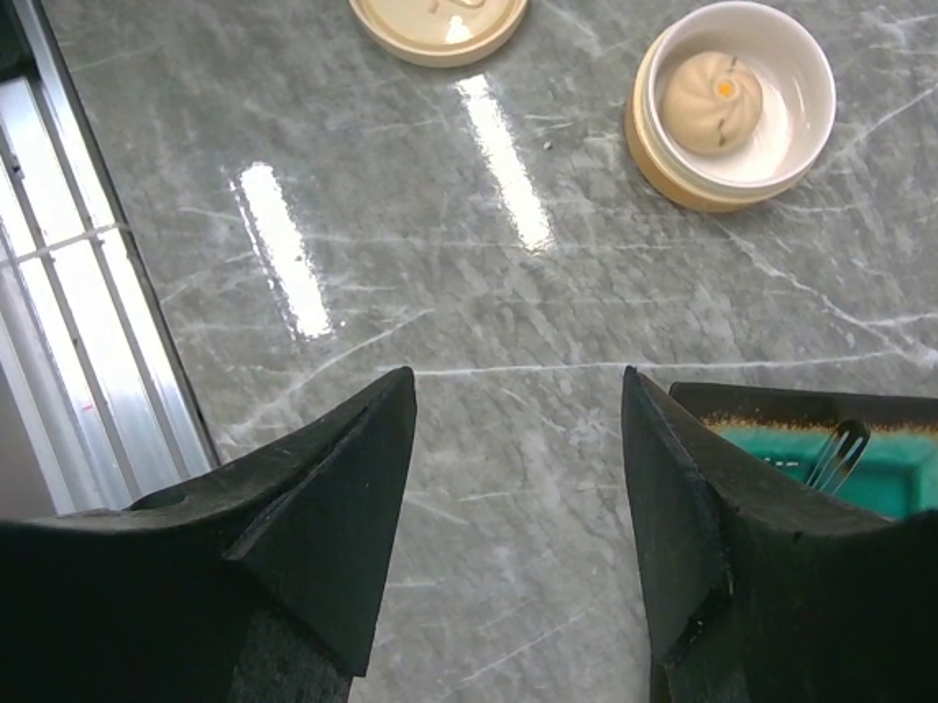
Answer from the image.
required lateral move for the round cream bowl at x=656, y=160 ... right
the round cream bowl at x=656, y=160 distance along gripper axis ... 22.0cm
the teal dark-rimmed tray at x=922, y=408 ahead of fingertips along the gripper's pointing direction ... 12.4cm
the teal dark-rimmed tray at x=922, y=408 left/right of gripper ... right
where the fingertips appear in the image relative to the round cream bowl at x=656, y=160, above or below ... below
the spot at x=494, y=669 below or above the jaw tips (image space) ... below
